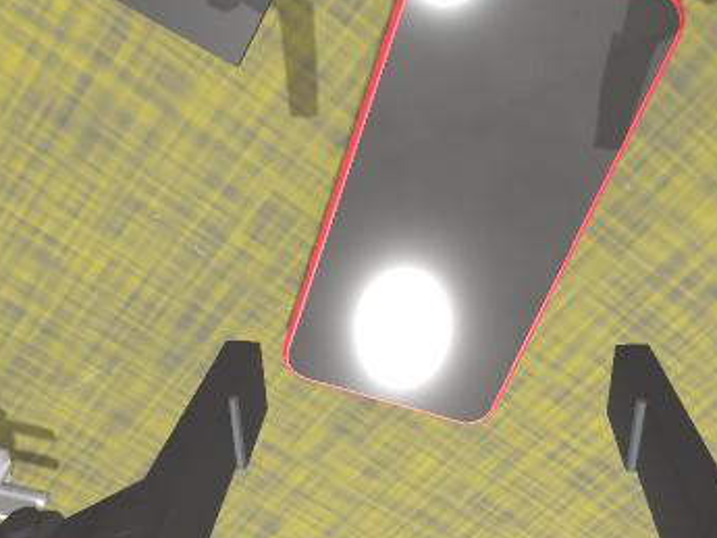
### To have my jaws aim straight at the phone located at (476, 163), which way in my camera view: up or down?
up

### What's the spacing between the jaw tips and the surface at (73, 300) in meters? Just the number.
0.137

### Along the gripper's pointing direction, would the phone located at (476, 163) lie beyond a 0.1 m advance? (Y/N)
N

